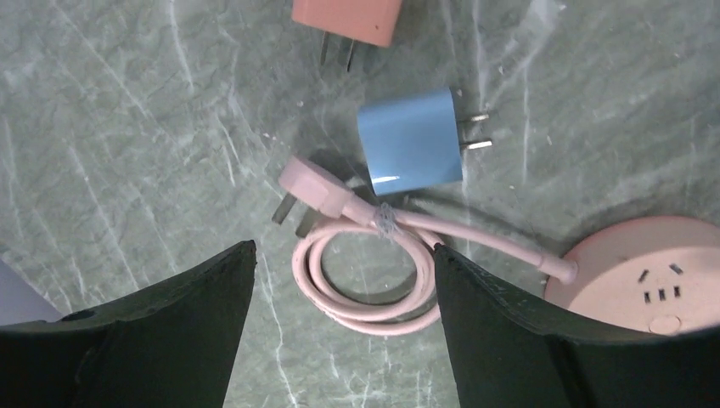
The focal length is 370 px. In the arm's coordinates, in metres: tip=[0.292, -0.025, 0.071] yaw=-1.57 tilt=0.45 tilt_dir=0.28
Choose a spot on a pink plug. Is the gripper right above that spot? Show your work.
Pink plug: at (316, 189)
Where the gripper would land: (357, 208)
Error right in the image ≈ -0.018 m
Error up in the image ≈ 0.013 m
Image right, in the arm's axes = (cos(yaw), sin(yaw)) = (cos(-1.57), sin(-1.57)) = (0.001, -1.000)
Image up, in the arm's axes = (-sin(yaw), cos(yaw)) = (1.000, 0.001)
Move = error right · image right + error up · image up = -0.018 · (0.001, -1.000) + 0.013 · (1.000, 0.001) = (0.013, 0.018) m
Goal = tip + move = (0.292, -0.025) + (0.013, 0.018) = (0.305, -0.007) m
Length of the move = √(0.013² + 0.018²) = 0.022 m
Lined up (within 0.02 m)? 0.022 ≥ 0.02, so no
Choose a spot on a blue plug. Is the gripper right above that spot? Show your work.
Blue plug: at (410, 140)
Where the gripper would land: (357, 208)
Error right in the image ≈ 0.023 m
Error up in the image ≈ 0.037 m
Image right, in the arm's axes = (cos(yaw), sin(yaw)) = (cos(-1.57), sin(-1.57)) = (0.001, -1.000)
Image up, in the arm's axes = (-sin(yaw), cos(yaw)) = (1.000, 0.001)
Move = error right · image right + error up · image up = 0.023 · (0.001, -1.000) + 0.037 · (1.000, 0.001) = (0.037, -0.023) m
Goal = tip + move = (0.292, -0.025) + (0.037, -0.023) = (0.329, -0.048) m
Length of the move = √(0.037² + (-0.023)²) = 0.044 m
Lined up (within 0.02 m)? 0.044 ≥ 0.02, so no
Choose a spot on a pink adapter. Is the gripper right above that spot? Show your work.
Pink adapter: at (346, 19)
Where the gripper would land: (357, 208)
Error right in the image ≈ -0.004 m
Error up in the image ≈ 0.084 m
Image right, in the arm's axes = (cos(yaw), sin(yaw)) = (cos(-1.57), sin(-1.57)) = (0.001, -1.000)
Image up, in the arm's axes = (-sin(yaw), cos(yaw)) = (1.000, 0.001)
Move = error right · image right + error up · image up = -0.004 · (0.001, -1.000) + 0.084 · (1.000, 0.001) = (0.084, 0.004) m
Goal = tip + move = (0.292, -0.025) + (0.084, 0.004) = (0.376, -0.021) m
Length of the move = √(0.084² + 0.004²) = 0.084 m
Lined up (within 0.02 m)? 0.084 ≥ 0.02, so no
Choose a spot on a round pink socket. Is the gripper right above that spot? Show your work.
Round pink socket: at (646, 273)
Where the gripper would land: (357, 208)
Error right in the image ≈ 0.141 m
Error up in the image ≈ -0.023 m
Image right, in the arm's axes = (cos(yaw), sin(yaw)) = (cos(-1.57), sin(-1.57)) = (0.001, -1.000)
Image up, in the arm's axes = (-sin(yaw), cos(yaw)) = (1.000, 0.001)
Move = error right · image right + error up · image up = 0.141 · (0.001, -1.000) + (-0.023) · (1.000, 0.001) = (-0.023, -0.141) m
Goal = tip + move = (0.292, -0.025) + (-0.023, -0.141) = (0.269, -0.166) m
Length of the move = √((-0.023)² + (-0.141)²) = 0.143 m
Lined up (within 0.02 m)? 0.143 ≥ 0.02, so no
